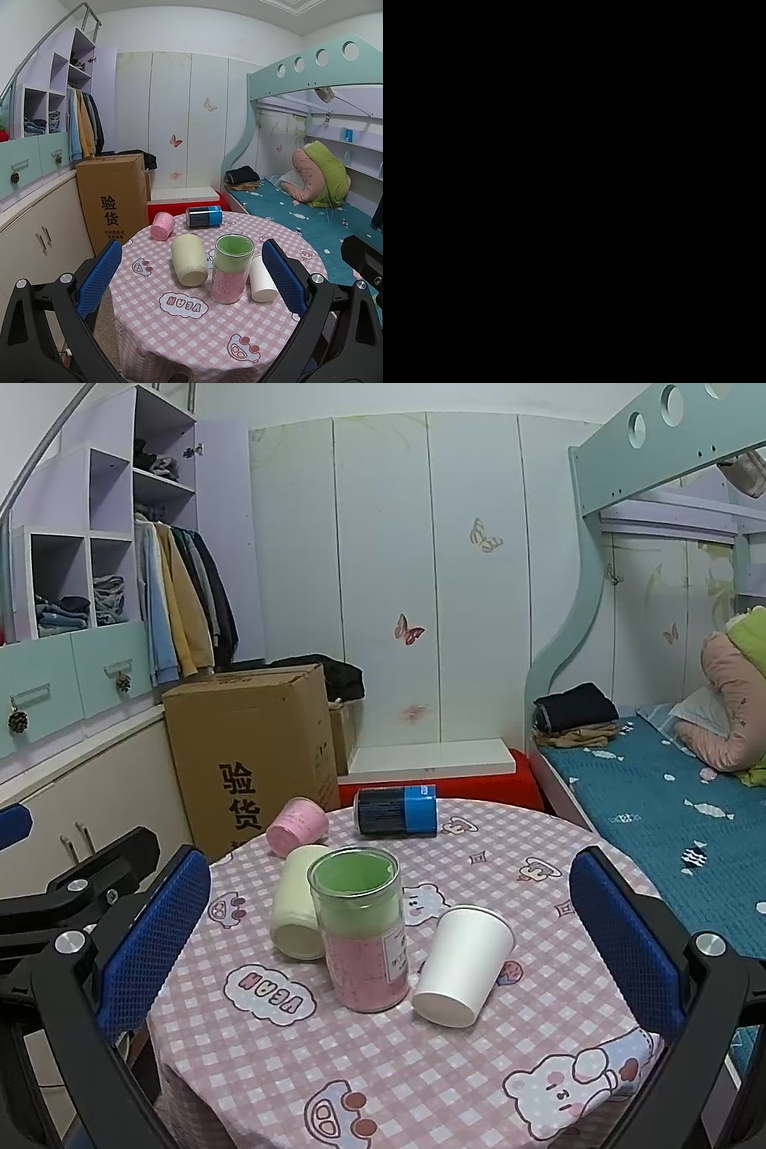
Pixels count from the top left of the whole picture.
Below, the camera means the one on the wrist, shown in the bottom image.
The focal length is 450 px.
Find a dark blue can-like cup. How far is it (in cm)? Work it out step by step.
Position in the image: (396, 812)
Opposite edges: (354, 814), (437, 810)
Apparent size = sqrt((437 - 354)^2 + (814 - 810)^2) = 83 px
Real size ≈ 11.1 cm
Distance from the camera = focal length * real size / apparent size = 450 * 11.1 / 83 = 60.2 cm
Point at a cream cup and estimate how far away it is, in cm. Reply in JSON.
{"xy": [298, 913], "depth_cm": 37.2}
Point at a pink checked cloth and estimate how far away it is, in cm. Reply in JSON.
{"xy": [460, 1066], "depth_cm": 26.0}
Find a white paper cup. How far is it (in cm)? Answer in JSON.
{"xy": [464, 968], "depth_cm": 30.3}
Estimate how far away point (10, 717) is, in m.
0.741
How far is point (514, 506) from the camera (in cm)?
167.0
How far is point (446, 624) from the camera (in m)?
1.831
